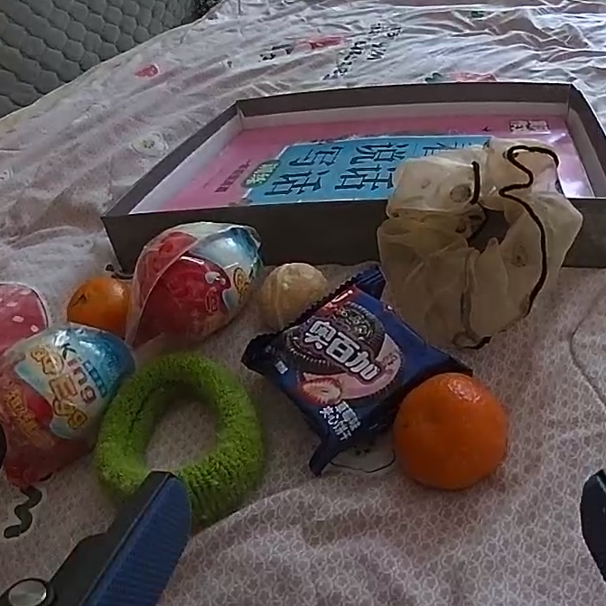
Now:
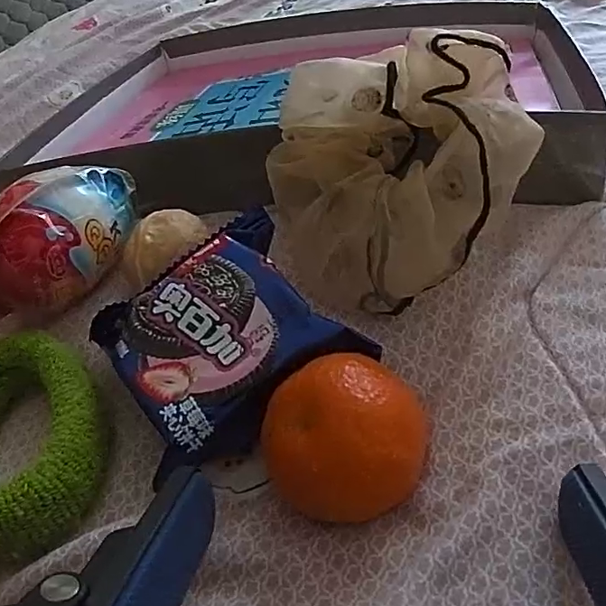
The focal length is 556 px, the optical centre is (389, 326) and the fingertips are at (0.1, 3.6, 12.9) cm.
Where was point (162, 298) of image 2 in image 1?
[311, 331]
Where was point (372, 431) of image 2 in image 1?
[478, 423]
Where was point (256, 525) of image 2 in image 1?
[390, 490]
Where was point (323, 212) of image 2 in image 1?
[425, 273]
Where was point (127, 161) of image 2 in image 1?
[248, 219]
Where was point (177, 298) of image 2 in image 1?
[324, 332]
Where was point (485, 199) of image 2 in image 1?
[543, 268]
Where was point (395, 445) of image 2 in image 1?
[491, 433]
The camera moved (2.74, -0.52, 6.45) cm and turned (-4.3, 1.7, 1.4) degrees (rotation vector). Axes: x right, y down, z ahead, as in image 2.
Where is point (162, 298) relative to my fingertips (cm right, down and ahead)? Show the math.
Same point in image 1: (311, 331)
Lens distortion: too large to triangulate
Depth ~ 14.7 cm
Right of the camera ~ -6.4 cm
Down from the camera ~ -0.8 cm
Offset = (right, down, depth) - fingertips = (-6.4, -0.8, 14.7) - (0.1, 3.6, 12.9) = (-6.5, -4.4, 1.8) cm
If I closed now, would that point be between the fingertips? no
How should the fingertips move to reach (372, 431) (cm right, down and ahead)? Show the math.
Same point in image 1: (478, 423)
Lens distortion: small
Without the rotation = (478, 423) rotated by (4.3, -1.7, -1.4) degrees = (462, 378)
Shift in x = 462 - 372 = 90 px
Pixels from centre = 462 - 389 = 73 px
Depth = (focal length * move right - pixels from centre * move ahead) / shift = (556 * 2.74 - 73 * 6.45) / 90 = (1523.44 - 470.85) / 90 = 1052.59 / 90 = 11.7 cm
Right of the camera = (x - centre x) * depth / focal length = (372 - 389) * 11.7 / 556 = -0.4 cm
Down from the camera = (y - centre y) * depth / focal length = (431 - 326) * 11.7 / 556 = 2.2 cm
Offset = (right, down, depth) - fingertips = (-0.4, 2.2, 11.7) - (0.1, 3.6, 12.9) = (-0.5, -1.4, -1.2) cm
If I closed now, would that point be between the fingertips? maybe
